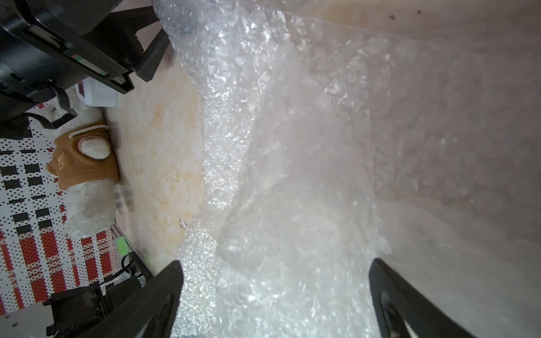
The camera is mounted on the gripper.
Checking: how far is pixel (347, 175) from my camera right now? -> 0.114m.
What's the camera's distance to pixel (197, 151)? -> 0.217m.
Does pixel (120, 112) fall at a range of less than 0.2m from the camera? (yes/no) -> No.
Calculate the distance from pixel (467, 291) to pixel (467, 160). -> 0.058m.
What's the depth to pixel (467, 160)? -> 0.083m.
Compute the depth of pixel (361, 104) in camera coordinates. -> 0.103m.
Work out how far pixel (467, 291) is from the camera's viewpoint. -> 0.089m.
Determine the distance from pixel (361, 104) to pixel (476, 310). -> 0.106m.
